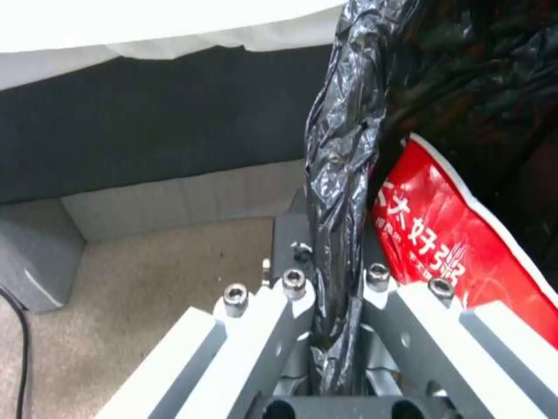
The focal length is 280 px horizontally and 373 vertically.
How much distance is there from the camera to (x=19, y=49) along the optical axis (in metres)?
0.183

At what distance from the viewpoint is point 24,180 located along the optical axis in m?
0.319

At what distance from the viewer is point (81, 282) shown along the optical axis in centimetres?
50.8

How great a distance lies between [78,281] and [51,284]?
0.051m

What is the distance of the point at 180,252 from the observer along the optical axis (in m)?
0.536

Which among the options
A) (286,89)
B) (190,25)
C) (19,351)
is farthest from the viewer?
(19,351)

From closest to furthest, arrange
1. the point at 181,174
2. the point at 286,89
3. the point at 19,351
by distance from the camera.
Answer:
the point at 286,89 < the point at 181,174 < the point at 19,351

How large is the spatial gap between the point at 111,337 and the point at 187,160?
276 millimetres

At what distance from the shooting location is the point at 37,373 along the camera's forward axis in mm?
419

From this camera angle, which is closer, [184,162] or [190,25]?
[190,25]

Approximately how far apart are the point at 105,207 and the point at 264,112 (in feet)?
1.249

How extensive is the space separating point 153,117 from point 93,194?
29.6 centimetres

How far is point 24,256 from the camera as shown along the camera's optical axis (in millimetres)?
414

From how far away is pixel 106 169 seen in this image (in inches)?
12.79

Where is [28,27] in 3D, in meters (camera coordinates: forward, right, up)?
(0.178, -0.159, 0.088)

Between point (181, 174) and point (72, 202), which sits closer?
point (181, 174)

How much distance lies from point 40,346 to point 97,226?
17.4 cm

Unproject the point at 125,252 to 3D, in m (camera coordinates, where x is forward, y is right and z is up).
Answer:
(0.543, -0.293, -0.059)

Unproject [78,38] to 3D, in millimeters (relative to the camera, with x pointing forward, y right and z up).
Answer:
(188, -134, 88)

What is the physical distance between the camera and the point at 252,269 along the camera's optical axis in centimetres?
50.7

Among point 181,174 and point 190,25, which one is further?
point 181,174

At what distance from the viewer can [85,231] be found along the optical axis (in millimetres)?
545

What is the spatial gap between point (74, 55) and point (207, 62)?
10.6 centimetres
